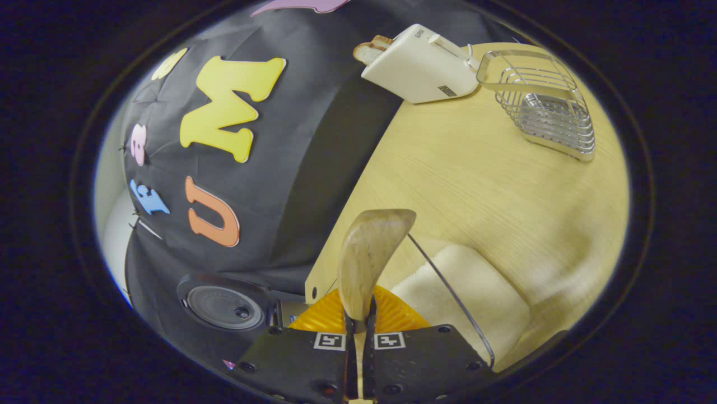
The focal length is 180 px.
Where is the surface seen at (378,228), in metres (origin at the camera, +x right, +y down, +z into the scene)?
(0.012, 0.005, 0.087)

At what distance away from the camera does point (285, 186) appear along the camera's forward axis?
1.737 feet

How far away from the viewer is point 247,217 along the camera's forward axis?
58.6 cm

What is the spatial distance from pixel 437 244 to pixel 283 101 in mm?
492

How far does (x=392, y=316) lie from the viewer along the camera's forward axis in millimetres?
92

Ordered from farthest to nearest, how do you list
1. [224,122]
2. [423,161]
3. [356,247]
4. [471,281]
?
1. [224,122]
2. [423,161]
3. [471,281]
4. [356,247]

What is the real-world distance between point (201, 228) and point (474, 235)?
0.897m

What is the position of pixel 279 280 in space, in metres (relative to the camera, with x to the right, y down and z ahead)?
(-0.406, 0.377, 0.884)

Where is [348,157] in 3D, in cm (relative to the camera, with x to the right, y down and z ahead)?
(-1.6, -20.4, 51.3)

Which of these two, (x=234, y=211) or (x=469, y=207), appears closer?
(x=469, y=207)

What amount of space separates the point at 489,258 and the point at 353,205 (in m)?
0.418

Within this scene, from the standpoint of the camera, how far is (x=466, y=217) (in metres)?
0.207

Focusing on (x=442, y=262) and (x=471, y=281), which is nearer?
(x=471, y=281)

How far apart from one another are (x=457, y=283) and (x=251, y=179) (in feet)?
1.922

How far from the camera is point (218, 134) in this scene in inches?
14.52

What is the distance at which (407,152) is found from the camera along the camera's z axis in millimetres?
365

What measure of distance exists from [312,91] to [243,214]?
1.647 ft

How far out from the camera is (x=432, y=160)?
29.1 centimetres

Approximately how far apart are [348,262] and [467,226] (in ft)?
0.610

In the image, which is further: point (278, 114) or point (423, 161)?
point (278, 114)

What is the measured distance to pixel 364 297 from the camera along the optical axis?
0.092 m

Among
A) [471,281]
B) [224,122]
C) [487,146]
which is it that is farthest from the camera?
[224,122]

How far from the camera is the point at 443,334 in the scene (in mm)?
63
